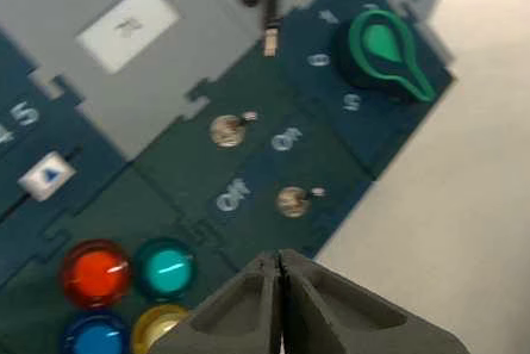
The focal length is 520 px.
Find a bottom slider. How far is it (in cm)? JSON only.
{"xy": [49, 178], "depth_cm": 22.8}
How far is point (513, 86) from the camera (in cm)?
49.2
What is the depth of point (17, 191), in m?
0.236
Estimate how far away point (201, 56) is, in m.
0.278
